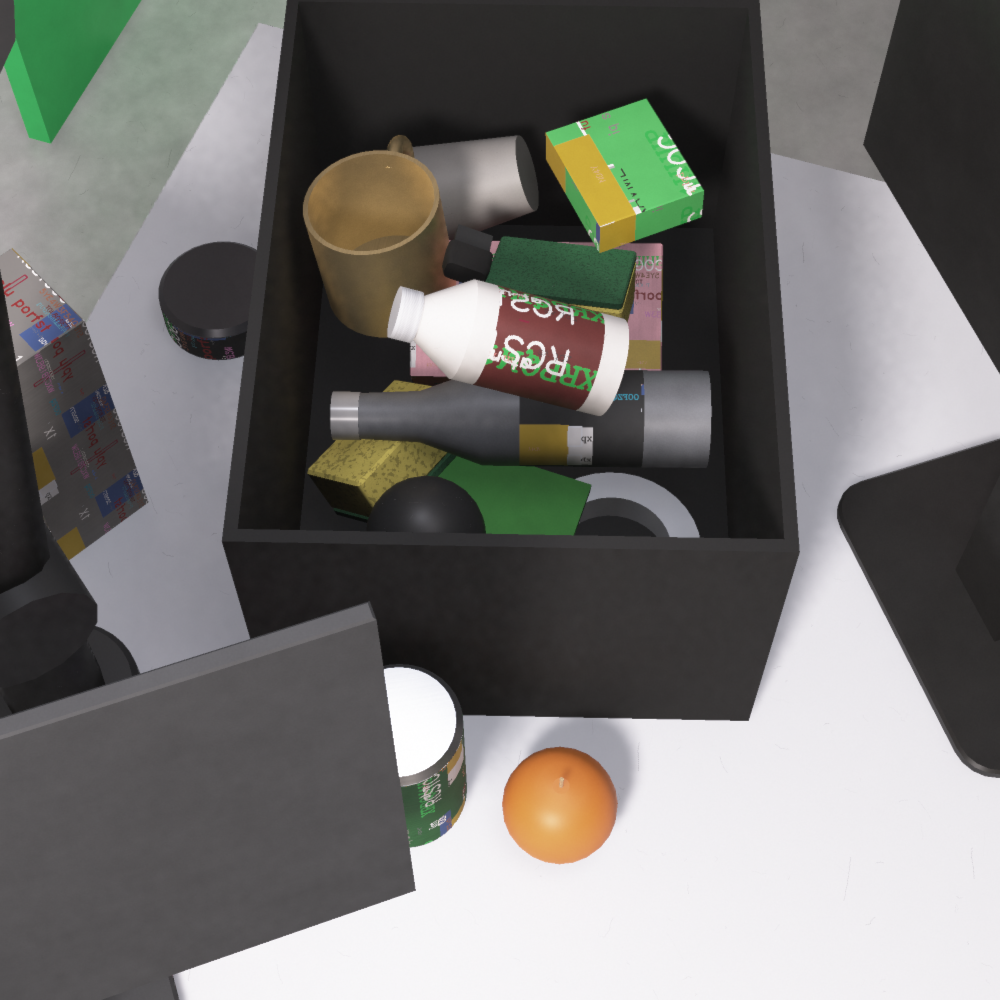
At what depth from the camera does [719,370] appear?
121.7 cm

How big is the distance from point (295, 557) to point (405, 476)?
185mm

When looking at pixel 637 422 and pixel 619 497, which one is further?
pixel 619 497

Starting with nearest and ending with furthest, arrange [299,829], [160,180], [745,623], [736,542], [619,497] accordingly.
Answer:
1. [299,829]
2. [736,542]
3. [745,623]
4. [619,497]
5. [160,180]

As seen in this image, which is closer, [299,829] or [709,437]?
[299,829]

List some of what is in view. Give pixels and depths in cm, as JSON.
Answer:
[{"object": "mug", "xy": [376, 219], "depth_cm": 113.1}]

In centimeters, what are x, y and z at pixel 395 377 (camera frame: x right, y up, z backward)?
(-7.3, 8.6, -121.5)

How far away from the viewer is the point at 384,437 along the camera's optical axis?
3.500 ft

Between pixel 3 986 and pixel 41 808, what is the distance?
0.611 feet

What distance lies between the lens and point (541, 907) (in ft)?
3.36

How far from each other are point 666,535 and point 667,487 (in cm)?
5.0

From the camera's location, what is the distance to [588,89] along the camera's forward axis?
3.808ft

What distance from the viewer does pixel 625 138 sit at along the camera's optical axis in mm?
1101

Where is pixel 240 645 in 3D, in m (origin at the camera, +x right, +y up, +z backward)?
(-0.091, -0.051, -0.610)

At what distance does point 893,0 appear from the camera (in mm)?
2415

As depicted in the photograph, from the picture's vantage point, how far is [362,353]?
1.23 meters

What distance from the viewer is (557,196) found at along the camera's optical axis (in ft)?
4.12

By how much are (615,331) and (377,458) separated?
0.18 m
